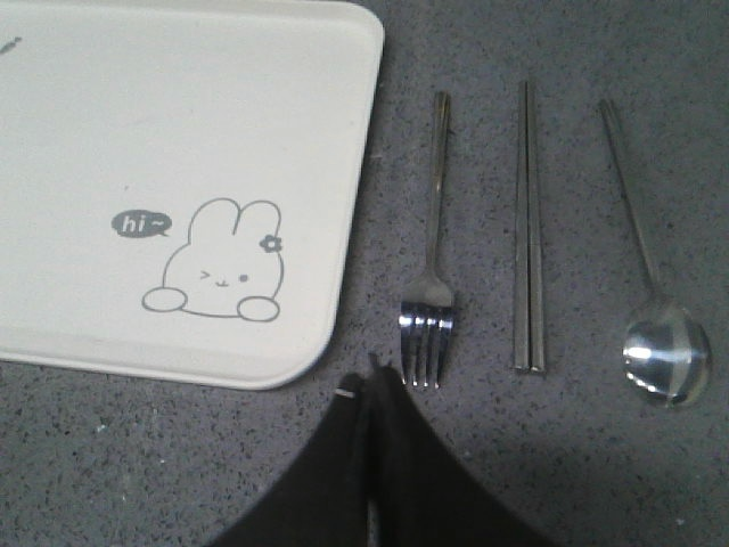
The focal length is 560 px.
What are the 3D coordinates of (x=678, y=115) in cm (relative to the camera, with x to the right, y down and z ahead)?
(18.4, -8.4, 32.8)

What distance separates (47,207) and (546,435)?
10.89 inches

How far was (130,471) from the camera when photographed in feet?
0.78

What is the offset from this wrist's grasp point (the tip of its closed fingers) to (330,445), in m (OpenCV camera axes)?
(-0.007, -0.004, -0.033)

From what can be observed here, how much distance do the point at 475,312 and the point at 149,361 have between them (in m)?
0.15

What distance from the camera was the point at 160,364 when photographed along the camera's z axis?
25.8 cm

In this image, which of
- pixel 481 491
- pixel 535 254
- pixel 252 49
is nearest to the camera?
pixel 481 491

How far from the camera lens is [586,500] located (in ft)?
0.74

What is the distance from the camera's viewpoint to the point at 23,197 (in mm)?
310

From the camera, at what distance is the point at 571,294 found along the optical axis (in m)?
0.27

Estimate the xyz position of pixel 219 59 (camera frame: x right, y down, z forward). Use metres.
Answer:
(-0.091, -0.129, 0.364)

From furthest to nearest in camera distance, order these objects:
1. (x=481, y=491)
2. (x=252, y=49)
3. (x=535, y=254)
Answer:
(x=252, y=49) → (x=535, y=254) → (x=481, y=491)

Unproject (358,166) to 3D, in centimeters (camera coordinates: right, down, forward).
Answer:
(-0.1, -5.0, 30.2)

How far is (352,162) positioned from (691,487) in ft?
0.72

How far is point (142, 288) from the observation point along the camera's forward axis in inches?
11.02

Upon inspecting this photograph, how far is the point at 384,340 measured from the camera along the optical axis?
0.26 metres

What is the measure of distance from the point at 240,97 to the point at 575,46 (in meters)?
0.21

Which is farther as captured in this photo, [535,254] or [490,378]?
[535,254]

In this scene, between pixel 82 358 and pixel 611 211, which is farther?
pixel 611 211

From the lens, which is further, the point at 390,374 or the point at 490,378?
the point at 490,378

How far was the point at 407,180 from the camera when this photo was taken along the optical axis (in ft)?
1.02

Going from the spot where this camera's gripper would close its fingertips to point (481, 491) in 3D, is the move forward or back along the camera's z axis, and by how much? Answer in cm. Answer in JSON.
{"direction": "back", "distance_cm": 4.4}

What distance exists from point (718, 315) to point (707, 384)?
0.119 feet

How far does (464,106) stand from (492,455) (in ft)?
0.66

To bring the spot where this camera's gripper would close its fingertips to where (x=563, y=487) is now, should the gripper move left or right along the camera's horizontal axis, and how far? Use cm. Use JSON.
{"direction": "right", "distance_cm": 7.9}

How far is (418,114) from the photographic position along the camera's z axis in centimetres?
33.6

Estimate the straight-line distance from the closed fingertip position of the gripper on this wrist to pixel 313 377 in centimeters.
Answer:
14.2
